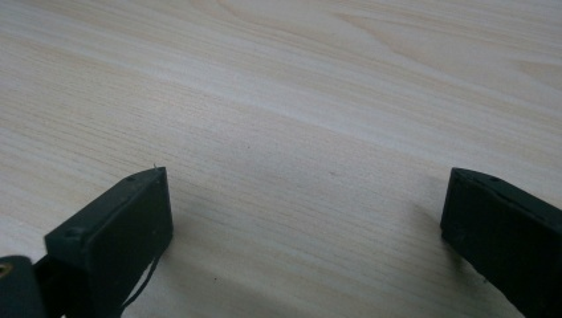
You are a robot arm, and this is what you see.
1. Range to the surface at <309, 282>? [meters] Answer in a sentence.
In camera coordinates, the surface at <309, 282> has a depth of 0.091 m.
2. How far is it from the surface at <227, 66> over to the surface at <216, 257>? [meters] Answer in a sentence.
distance from the surface at <227, 66> to the surface at <216, 257> is roughly 0.084 m
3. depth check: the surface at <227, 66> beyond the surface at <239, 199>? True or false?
True.
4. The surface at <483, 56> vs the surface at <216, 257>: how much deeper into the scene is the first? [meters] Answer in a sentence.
Relative to the surface at <216, 257>, the surface at <483, 56> is further back by 0.040 m.
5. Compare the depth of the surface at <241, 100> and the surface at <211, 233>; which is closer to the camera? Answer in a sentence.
Of the surface at <241, 100> and the surface at <211, 233>, the shallower in depth is the surface at <211, 233>.
